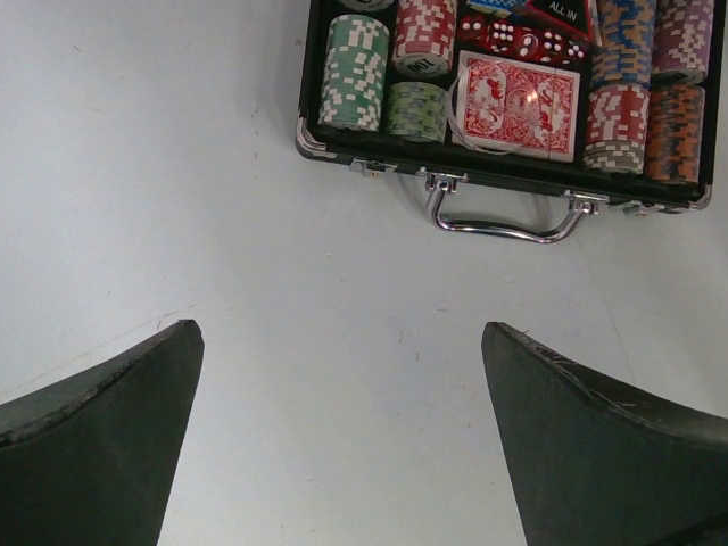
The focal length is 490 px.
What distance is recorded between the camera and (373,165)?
1.022 ft

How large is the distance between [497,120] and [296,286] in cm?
17.6

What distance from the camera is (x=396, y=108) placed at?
30.9 cm

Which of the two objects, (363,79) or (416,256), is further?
(416,256)

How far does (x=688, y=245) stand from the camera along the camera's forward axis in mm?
394

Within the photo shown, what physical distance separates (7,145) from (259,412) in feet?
0.772

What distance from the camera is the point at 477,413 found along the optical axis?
0.355 metres

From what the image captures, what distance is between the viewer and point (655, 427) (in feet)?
0.237

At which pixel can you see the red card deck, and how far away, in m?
(519,105), 0.334 m

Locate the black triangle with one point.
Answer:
[556,11]

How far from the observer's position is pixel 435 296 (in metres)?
0.351

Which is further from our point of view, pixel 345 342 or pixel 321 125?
pixel 345 342

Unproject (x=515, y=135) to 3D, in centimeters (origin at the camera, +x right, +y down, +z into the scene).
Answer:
(10.2, -9.3, 33.3)

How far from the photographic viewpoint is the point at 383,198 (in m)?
0.346

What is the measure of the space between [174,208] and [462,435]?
0.833 ft

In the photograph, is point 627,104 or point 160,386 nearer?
point 160,386

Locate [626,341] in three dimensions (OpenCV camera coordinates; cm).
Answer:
(20.1, 5.3, 38.0)

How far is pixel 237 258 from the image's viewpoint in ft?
1.065
